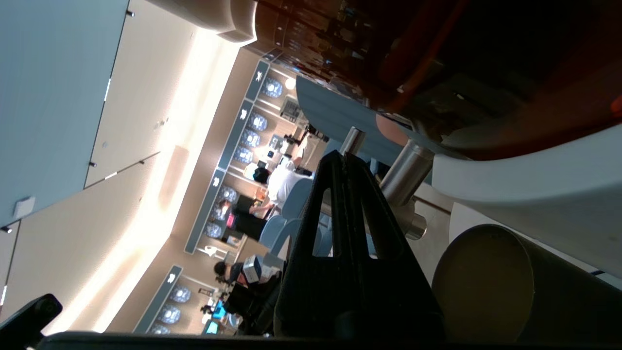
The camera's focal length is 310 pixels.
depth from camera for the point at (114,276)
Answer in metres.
Approximately 5.13m.

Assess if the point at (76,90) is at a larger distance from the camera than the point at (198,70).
No.

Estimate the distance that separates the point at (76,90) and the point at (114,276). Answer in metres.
Approximately 3.40m.

